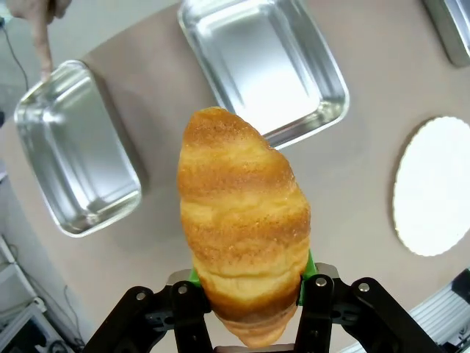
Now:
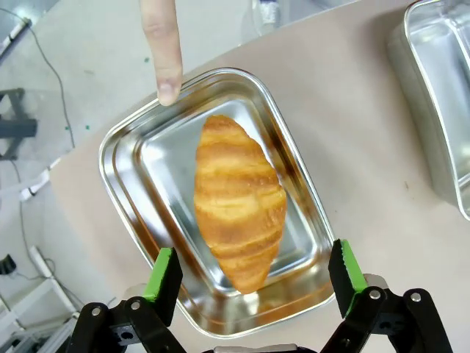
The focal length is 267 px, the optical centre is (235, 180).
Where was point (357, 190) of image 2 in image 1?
[173, 138]
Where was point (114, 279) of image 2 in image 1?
[29, 211]
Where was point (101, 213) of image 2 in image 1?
[23, 161]
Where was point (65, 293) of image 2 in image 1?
[27, 278]
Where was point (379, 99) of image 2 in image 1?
[189, 71]
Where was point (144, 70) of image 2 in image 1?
hidden
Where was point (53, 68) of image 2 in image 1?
[20, 66]
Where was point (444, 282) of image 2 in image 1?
hidden
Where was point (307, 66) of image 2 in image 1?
[138, 55]
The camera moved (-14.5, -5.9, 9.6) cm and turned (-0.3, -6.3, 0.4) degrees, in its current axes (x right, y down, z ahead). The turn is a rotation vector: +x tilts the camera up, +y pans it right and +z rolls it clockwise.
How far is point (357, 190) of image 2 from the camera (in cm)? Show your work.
Match in image 1: (173, 138)
Lens distortion: too large to triangulate
Depth by eye ≈ 21.7 cm
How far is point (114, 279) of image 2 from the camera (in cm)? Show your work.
Match in image 1: (29, 211)
Lens distortion: too large to triangulate
Depth by eye ≈ 25.5 cm
